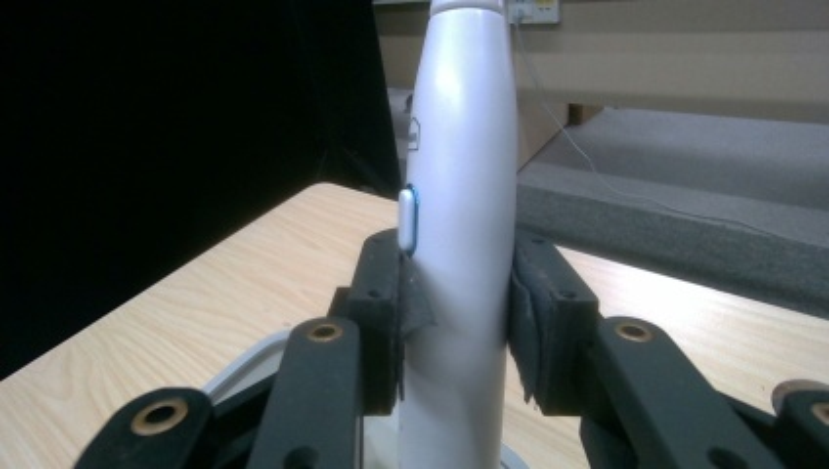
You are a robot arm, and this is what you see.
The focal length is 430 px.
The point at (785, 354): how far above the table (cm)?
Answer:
0.0
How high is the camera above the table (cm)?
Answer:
26.9
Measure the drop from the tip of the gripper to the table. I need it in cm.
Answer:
19.6
